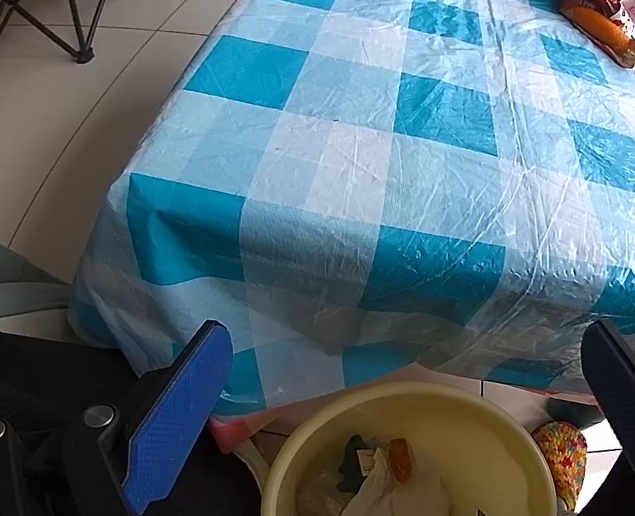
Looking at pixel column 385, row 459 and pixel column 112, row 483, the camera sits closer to pixel column 112, row 483.
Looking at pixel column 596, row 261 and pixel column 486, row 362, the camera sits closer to pixel column 596, row 261.
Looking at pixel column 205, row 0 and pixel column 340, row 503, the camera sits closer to pixel column 340, row 503.
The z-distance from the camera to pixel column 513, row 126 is 9 in.
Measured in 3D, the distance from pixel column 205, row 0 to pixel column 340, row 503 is 47 in.
